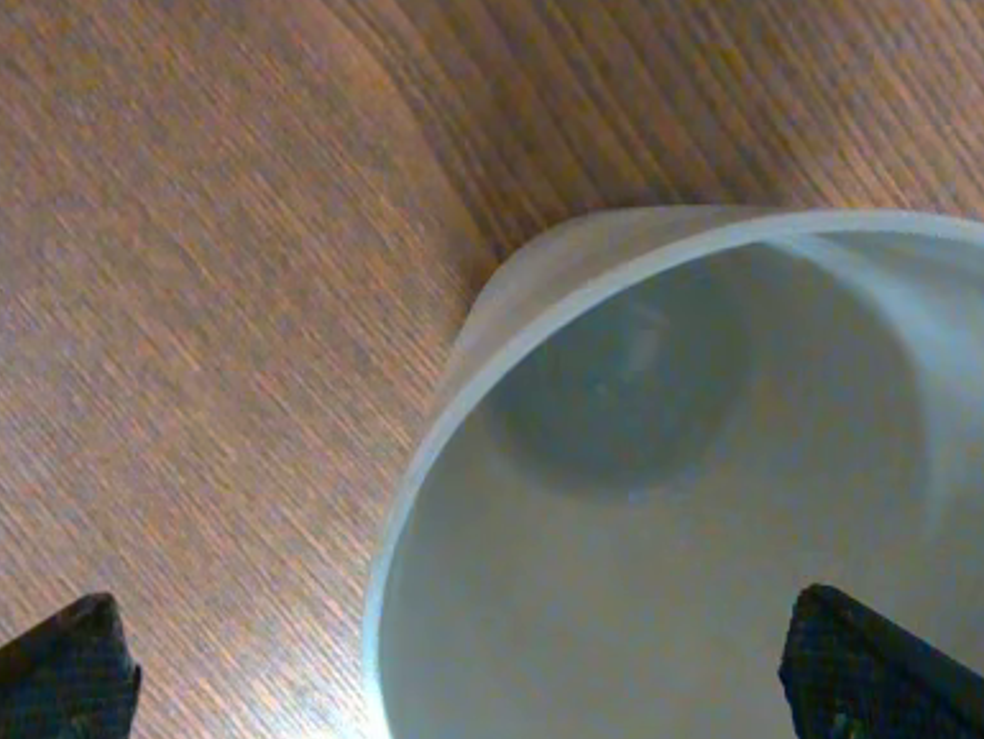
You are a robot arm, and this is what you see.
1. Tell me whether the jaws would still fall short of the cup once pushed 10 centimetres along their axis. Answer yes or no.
no
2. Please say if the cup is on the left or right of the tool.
right
